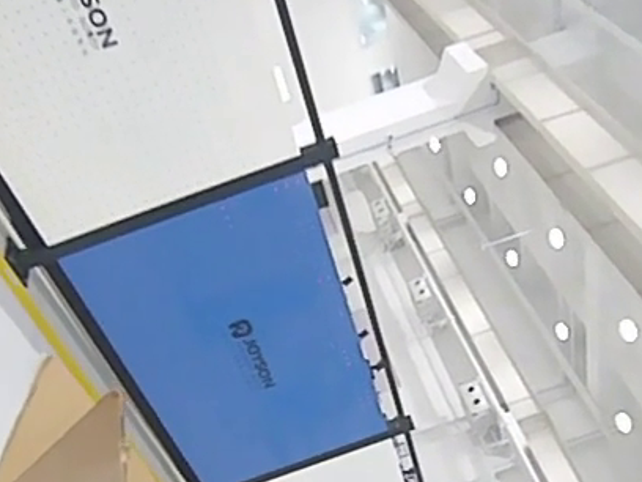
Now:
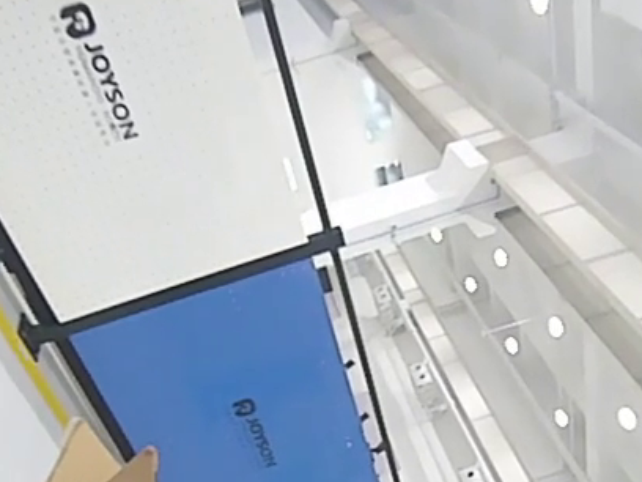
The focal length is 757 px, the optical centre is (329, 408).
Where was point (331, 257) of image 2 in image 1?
[325, 170]
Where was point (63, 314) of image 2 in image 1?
[51, 236]
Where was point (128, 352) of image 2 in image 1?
[120, 274]
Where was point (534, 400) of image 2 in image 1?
[534, 313]
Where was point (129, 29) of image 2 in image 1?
out of view
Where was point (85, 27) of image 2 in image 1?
out of view
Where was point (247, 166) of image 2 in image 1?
[235, 74]
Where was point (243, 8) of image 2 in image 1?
out of view
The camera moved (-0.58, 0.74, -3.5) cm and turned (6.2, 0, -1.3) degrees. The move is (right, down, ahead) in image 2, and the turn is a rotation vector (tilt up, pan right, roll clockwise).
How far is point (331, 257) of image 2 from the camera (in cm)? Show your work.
Match in image 1: (325, 170)
Lens distortion: small
Corrected for the turn = (325, 170) rotated by (-6.2, 0, 1.3) degrees = (329, 257)
Parallax in x = 329 - 331 = -2 px, too small to triangulate
Depth by eye: about 276.0 cm
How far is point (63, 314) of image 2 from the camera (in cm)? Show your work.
Match in image 1: (51, 236)
Lens distortion: small
Corrected for the turn = (51, 236) rotated by (-6.2, 0, 1.3) degrees = (59, 314)
Parallax in x = 59 - 63 = -4 px, too small to triangulate
Depth by eye: about 269.5 cm
